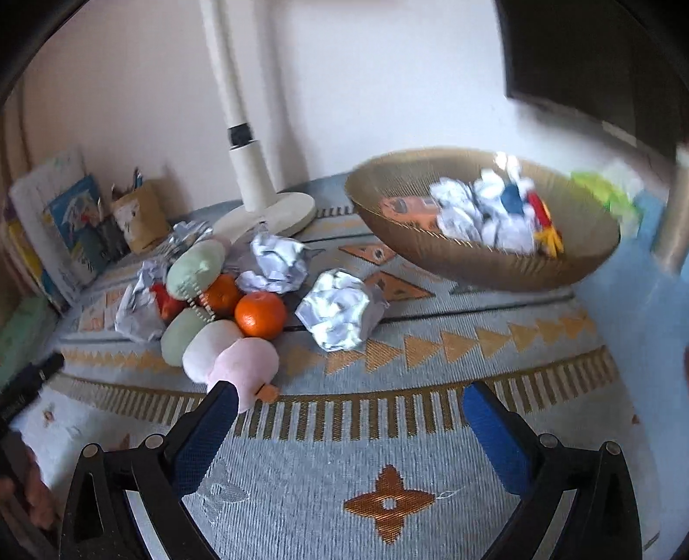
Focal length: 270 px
farther from camera: the woven basket at column 437, row 253 than the spot at pixel column 142, row 317?

No

9 centimetres — is the spot at pixel column 223, row 470 closer than that to the camera?

No

Not the pixel distance, the real one: how far is the spot at pixel column 223, row 470 from the spot at pixel column 530, row 395 in cm? No need to be exact. Don't use digits.

Nineteen centimetres

